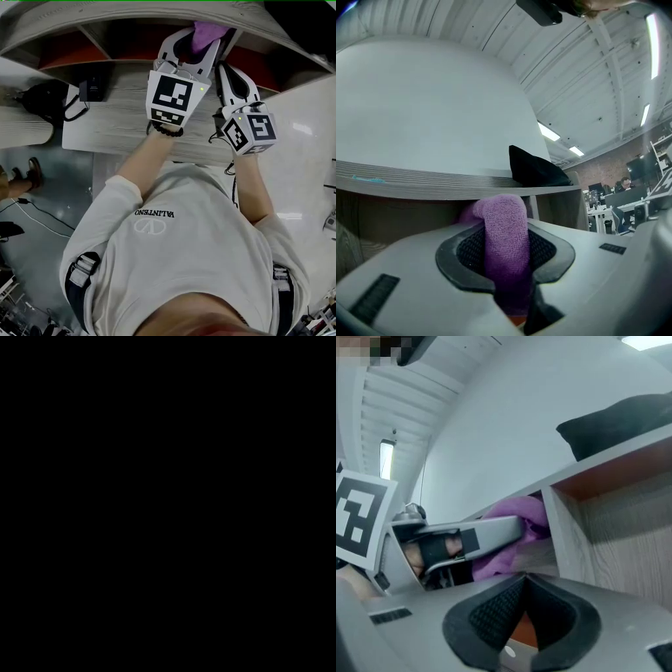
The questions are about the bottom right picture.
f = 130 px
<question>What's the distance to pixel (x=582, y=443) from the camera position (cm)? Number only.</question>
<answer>16.7</answer>
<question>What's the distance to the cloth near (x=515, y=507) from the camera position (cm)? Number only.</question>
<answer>15.2</answer>
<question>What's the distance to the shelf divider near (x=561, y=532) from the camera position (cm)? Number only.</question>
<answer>12.3</answer>
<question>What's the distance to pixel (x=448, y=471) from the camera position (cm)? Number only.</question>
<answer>83.6</answer>
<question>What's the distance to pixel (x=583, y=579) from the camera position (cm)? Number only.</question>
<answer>12.9</answer>
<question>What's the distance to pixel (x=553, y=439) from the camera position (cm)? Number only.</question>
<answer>29.5</answer>
